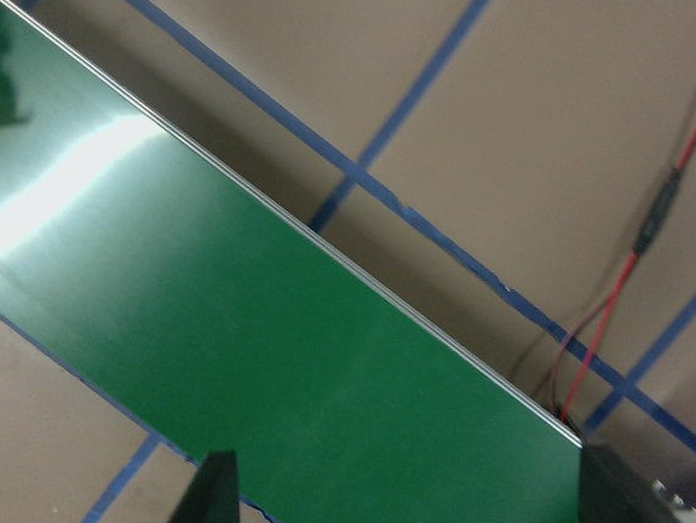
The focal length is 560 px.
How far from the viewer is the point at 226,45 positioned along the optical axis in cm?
37.2

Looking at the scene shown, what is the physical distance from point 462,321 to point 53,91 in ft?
0.94

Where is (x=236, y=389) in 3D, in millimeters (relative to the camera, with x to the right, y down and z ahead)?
(-64, 74, 327)

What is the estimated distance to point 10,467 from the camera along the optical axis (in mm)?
425

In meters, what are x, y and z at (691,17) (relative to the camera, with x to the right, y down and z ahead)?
(0.216, -0.153, 0.345)

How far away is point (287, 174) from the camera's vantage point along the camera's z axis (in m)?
0.38

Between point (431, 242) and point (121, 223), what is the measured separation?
192 mm

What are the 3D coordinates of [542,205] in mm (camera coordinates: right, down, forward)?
(129, -37, 368)

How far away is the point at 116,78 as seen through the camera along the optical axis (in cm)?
38.1

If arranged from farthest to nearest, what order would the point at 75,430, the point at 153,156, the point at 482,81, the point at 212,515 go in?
the point at 75,430 > the point at 482,81 > the point at 153,156 > the point at 212,515

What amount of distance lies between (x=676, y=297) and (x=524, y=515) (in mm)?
175

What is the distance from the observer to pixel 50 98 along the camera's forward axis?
1.037ft

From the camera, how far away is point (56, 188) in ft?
1.05

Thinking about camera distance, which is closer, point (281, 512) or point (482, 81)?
point (281, 512)

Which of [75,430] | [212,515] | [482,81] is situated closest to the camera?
[212,515]

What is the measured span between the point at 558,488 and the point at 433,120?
23.6cm

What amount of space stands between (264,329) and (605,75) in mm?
266

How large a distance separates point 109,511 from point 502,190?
1.204ft

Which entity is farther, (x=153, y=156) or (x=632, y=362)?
(x=632, y=362)

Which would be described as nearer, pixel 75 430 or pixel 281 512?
pixel 281 512

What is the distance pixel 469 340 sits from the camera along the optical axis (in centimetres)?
38.4

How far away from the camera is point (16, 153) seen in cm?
32.1

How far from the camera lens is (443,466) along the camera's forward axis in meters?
0.32
